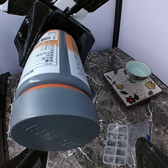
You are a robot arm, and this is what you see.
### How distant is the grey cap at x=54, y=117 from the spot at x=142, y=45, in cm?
The segment joining the spot at x=142, y=45 and the grey cap at x=54, y=117 has a length of 68.6 cm.

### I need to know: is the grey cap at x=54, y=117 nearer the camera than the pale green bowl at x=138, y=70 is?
yes

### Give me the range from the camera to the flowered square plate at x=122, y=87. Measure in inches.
In camera coordinates, the flowered square plate at x=122, y=87 has a depth of 18.8 in.

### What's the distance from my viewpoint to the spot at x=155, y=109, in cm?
The spot at x=155, y=109 lies at roughly 39.7 cm from the camera.

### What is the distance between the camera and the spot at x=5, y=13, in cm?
The z-distance from the camera to the spot at x=5, y=13 is 42.3 cm.

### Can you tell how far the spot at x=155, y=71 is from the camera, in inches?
The distance between the lens and the spot at x=155, y=71 is 22.0 in.

